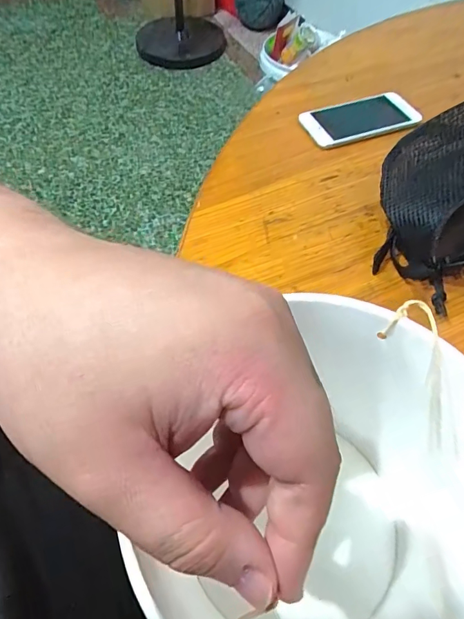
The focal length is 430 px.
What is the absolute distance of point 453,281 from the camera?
381mm

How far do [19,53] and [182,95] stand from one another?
97.2 centimetres

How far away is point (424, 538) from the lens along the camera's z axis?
24.6 cm

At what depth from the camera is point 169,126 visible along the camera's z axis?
1726 mm

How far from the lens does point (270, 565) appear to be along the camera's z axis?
130mm

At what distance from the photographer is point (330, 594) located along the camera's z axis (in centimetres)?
24.8

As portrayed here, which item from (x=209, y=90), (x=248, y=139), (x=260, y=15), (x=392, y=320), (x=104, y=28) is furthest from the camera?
(x=104, y=28)

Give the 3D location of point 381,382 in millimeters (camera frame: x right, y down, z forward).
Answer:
(82, 40, 237)

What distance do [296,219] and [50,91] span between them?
1.914 m

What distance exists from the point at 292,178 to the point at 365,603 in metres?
0.365

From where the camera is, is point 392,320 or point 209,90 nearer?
point 392,320

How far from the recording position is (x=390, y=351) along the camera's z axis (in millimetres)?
220

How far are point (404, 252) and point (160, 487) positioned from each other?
312 mm

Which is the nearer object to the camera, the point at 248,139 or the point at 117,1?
the point at 248,139

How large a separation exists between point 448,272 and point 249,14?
2.063 meters

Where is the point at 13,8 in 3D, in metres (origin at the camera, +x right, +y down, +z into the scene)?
(-1.047, -1.443, 2.081)

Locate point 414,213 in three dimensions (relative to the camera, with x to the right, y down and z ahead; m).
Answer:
(0.154, -0.081, 0.367)

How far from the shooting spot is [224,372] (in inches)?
4.34

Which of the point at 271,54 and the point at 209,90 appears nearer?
the point at 271,54

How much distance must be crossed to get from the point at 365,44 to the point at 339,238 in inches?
13.52

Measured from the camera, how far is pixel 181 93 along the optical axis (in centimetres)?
180.7

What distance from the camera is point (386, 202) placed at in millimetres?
382

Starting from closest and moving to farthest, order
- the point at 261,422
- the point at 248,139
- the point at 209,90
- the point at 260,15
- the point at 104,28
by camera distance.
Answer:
the point at 261,422 → the point at 248,139 → the point at 209,90 → the point at 260,15 → the point at 104,28
